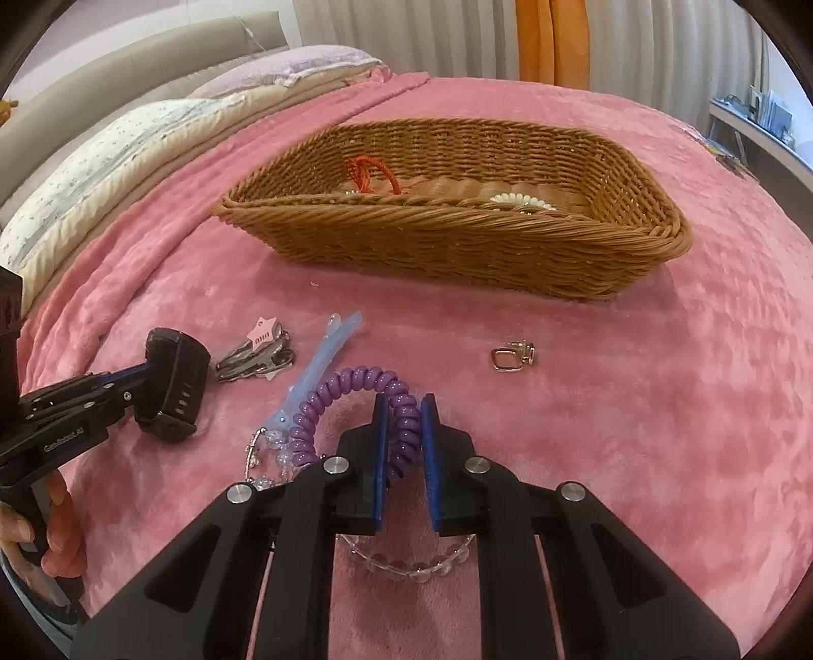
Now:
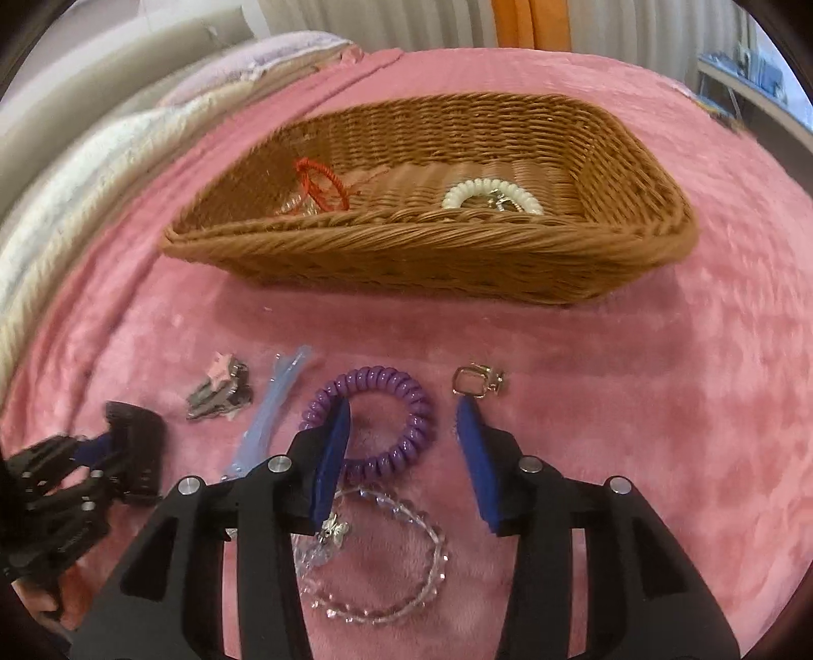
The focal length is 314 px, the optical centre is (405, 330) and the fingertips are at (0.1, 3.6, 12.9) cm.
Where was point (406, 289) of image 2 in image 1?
[446, 277]
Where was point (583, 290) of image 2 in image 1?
[600, 282]
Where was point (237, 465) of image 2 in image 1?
[279, 417]
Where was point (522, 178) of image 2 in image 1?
[546, 199]
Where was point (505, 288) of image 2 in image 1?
[536, 279]
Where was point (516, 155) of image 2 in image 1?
[541, 179]
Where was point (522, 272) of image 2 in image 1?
[554, 262]
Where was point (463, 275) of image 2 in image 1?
[502, 265]
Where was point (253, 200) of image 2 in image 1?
[301, 190]
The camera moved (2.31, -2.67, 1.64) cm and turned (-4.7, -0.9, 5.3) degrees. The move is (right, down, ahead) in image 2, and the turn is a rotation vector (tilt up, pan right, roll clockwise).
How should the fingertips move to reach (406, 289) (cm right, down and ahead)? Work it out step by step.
In image 1: (446, 277)
Lens distortion: small
With the camera's turn undone = (446, 277) rotated by (4.7, 0.9, -5.3) degrees = (445, 246)
Disparity in y = 246 - 289 = -43 px
Pixels from centre = 246 - 330 = -84 px
Depth = (focal length · move down - pixels from centre · move ahead) / disparity = (314 · (-2.67) - (-84) · 1.64) / (-43) = (-838.38 - (-137.76)) / (-43) = -700.62 / (-43) = 16.3 cm
Right of the camera = (x - centre x) · depth / focal length = (406 - 405) · 16.3 / 314 = 0.1 cm
Down from the camera = (y - centre y) · depth / focal length = (289 - 330) · 16.3 / 314 = -2.1 cm
From the fingertips = (right, down, depth) - fingertips = (0.1, -2.1, 16.3) - (0.1, 3.6, 12.9) = (0.0, -5.7, 3.4) cm
If I closed now, would that point be between the fingertips? no
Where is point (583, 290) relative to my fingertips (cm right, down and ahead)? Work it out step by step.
In image 1: (600, 282)
Lens distortion: too large to triangulate
Estimated depth ≈ 11.5 cm
Right of the camera ≈ 7.4 cm
Down from the camera ≈ -1.7 cm
From the fingertips = (right, down, depth) - fingertips = (7.4, -1.7, 11.5) - (0.1, 3.6, 12.9) = (7.3, -5.3, -1.4) cm
If I closed now, would that point be between the fingertips? no
